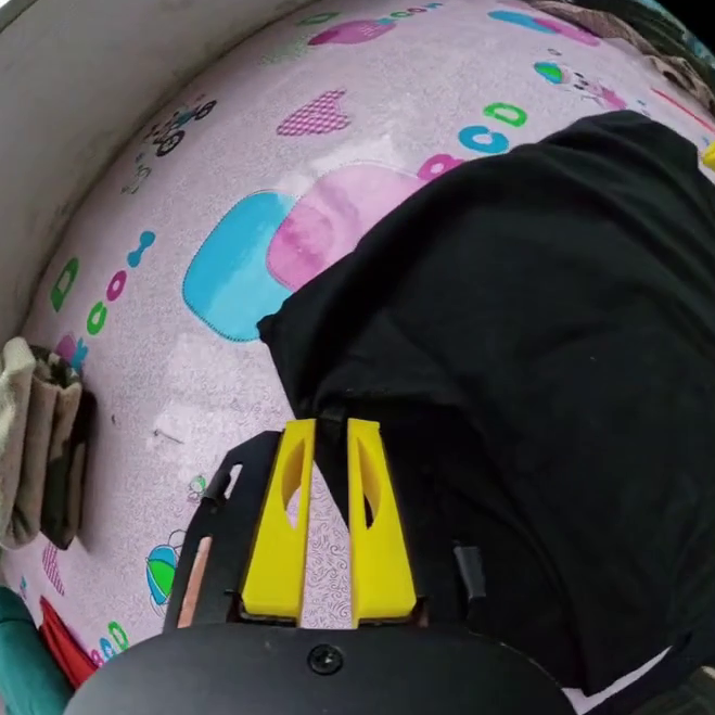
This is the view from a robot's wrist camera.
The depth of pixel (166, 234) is 26.5 cm.
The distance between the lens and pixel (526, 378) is 15.3 cm.
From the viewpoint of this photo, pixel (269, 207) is 23.5 cm away.
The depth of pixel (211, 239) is 24.3 cm.
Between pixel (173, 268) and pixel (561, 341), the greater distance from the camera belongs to pixel (173, 268).
